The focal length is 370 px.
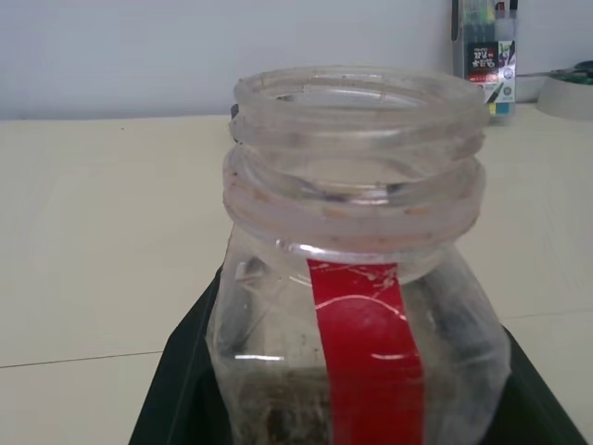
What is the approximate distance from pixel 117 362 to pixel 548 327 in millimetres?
243

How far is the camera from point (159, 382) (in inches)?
2.43

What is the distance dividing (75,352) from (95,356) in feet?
0.043

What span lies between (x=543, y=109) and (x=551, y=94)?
2.3cm

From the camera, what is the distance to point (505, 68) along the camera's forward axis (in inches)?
18.38

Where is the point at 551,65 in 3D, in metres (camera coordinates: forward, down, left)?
(0.544, -0.239, -0.384)

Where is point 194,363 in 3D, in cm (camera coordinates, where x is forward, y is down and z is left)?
(6.5, 2.5, 1.8)

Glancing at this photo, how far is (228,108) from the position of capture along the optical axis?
50.7 cm

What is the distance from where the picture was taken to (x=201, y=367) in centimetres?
6.4

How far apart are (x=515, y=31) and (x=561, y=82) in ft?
0.344

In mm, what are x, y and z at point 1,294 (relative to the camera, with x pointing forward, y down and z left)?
(237, 46, 194)

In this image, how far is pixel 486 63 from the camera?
0.464 meters

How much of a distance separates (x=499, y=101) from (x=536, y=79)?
13.0cm

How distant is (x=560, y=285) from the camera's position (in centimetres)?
23.7

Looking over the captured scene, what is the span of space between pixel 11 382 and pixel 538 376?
9.11 inches

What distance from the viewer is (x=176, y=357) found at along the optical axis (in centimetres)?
6.7

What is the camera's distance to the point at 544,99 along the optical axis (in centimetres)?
52.5

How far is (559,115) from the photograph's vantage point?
51.1 centimetres
